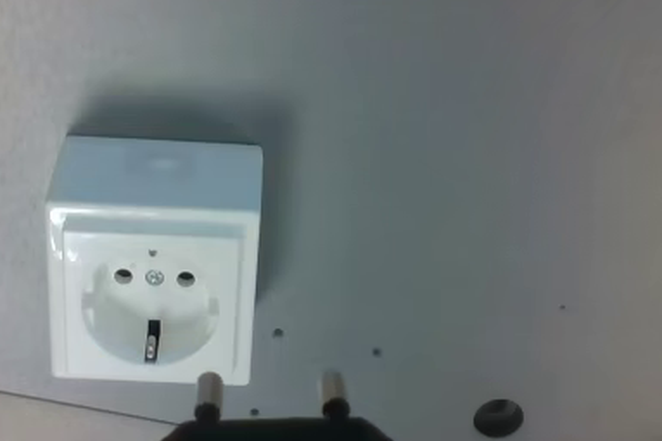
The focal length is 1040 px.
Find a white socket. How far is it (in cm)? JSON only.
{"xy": [152, 220], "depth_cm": 27.2}
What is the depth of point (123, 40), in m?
0.29
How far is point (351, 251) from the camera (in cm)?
33.0
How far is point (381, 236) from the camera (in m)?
0.33
